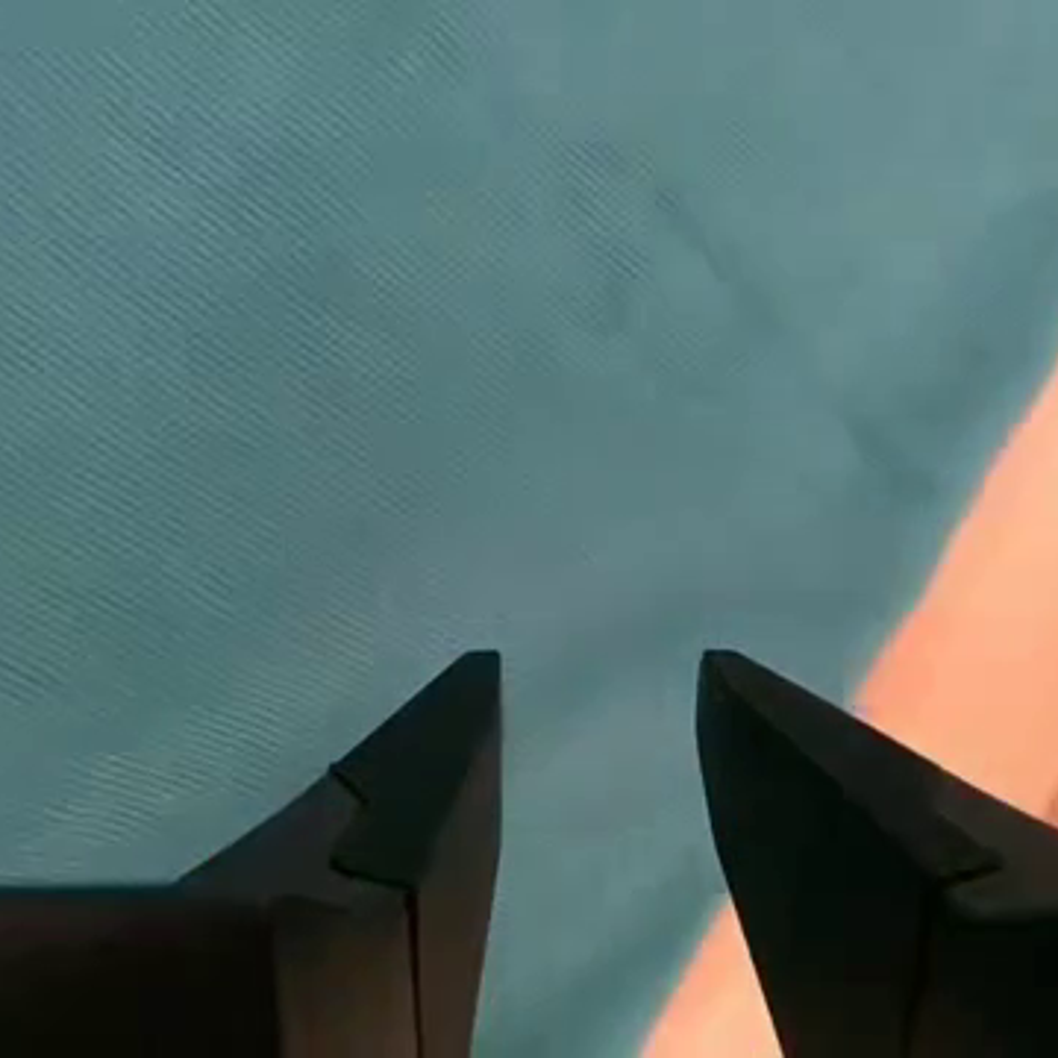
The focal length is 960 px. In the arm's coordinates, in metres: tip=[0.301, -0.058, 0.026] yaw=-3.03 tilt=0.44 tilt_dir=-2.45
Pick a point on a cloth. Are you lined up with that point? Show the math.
Cloth: pixel (210, 354)
Where the gripper would land: (494, 636)
Error right in the image ≈ -0.041 m
Error up in the image ≈ 0.042 m
Image right, in the arm's axes = (cos(yaw), sin(yaw)) = (cos(-3.03), sin(-3.03)) = (-0.994, -0.111)
Image up, in the arm's axes = (-sin(yaw), cos(yaw)) = (0.111, -0.994)
Move = error right * image right + error up * image up = -0.041 * (-0.994, -0.111) + 0.042 * (0.111, -0.994) = (0.045, -0.037) m
Target = tip + move = (0.301, -0.058) + (0.045, -0.037) = (0.346, -0.095) m
Distance to move = sqrt(0.045^2 + (-0.037)^2) = 0.058 m
Lined up (within 0.02 m)? 0.058 >= 0.02, so no
